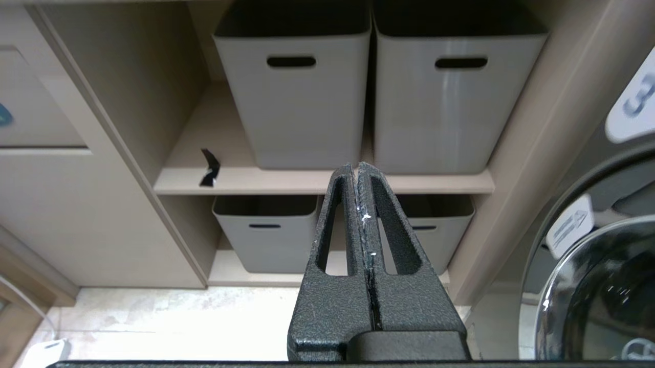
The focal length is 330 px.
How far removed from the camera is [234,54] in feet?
1.805

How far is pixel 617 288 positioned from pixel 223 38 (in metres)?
0.670

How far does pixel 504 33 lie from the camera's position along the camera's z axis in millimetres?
575

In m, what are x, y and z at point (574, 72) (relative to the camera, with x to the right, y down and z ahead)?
(0.360, -0.164, 0.477)

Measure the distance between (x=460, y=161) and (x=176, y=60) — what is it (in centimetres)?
73.4

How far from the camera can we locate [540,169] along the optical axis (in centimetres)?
61.1

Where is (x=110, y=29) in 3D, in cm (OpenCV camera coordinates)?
(-39.6, -28.2, 59.4)

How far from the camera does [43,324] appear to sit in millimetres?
1001

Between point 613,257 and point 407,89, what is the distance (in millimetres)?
378

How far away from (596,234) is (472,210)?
0.404m

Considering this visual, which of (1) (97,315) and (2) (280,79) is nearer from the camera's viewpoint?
(2) (280,79)

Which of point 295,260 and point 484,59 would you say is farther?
point 295,260

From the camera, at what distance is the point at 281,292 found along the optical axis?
1052mm

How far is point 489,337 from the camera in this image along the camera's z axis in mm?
738

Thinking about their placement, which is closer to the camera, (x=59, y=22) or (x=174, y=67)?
(x=59, y=22)

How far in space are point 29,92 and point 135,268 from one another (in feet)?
1.900

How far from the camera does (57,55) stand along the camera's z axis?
0.494 meters

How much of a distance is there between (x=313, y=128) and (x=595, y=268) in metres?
0.504

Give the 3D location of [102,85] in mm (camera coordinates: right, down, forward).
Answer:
(-396, -174, 574)

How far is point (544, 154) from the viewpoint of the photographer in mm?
585

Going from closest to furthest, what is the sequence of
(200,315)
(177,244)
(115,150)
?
(115,150)
(177,244)
(200,315)

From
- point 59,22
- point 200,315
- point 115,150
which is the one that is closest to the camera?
point 59,22

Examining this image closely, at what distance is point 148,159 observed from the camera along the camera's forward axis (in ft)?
2.347
